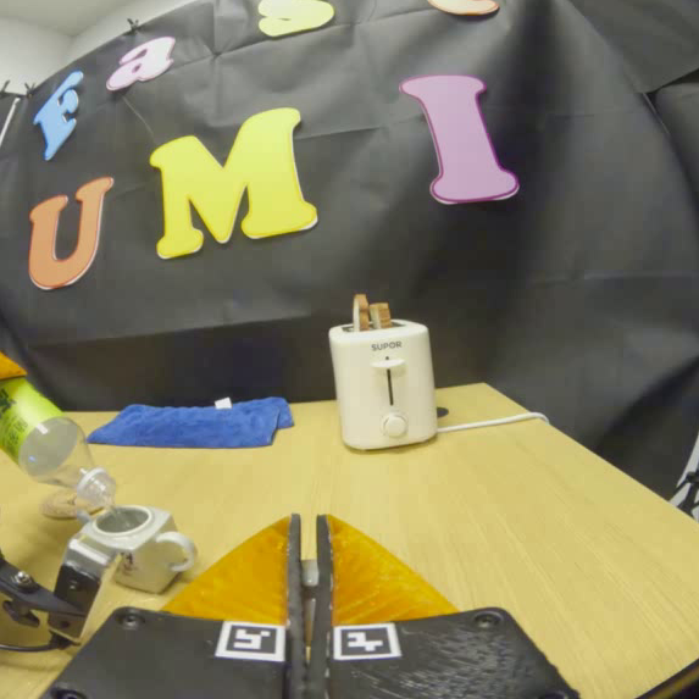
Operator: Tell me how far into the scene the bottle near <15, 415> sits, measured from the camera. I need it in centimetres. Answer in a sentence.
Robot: The bottle near <15, 415> is at a depth of 19.0 cm.
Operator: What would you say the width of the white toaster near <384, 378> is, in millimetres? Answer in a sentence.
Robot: The white toaster near <384, 378> is roughly 120 mm across.
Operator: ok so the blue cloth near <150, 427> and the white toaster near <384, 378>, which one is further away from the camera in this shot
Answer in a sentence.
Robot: Between the white toaster near <384, 378> and the blue cloth near <150, 427>, the one that lies farther from the camera is the blue cloth.
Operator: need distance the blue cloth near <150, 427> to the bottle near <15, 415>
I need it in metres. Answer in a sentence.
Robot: The distance of the blue cloth near <150, 427> from the bottle near <15, 415> is about 0.441 m.
